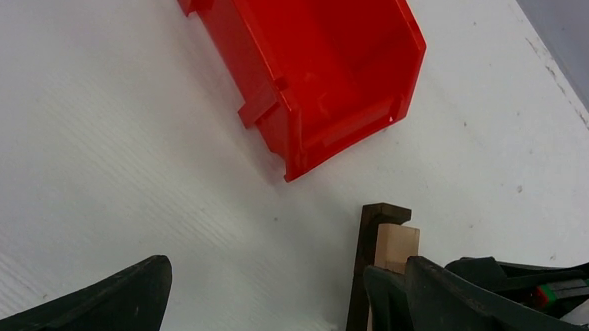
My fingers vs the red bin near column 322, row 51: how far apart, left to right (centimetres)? Approximately 2.4cm right.
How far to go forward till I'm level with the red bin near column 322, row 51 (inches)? Looks like 9.4in.
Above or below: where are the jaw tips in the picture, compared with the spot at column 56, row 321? The jaw tips appear above the spot at column 56, row 321 in the picture.
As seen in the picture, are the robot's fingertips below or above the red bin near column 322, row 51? The robot's fingertips appear below the red bin near column 322, row 51 in the picture.
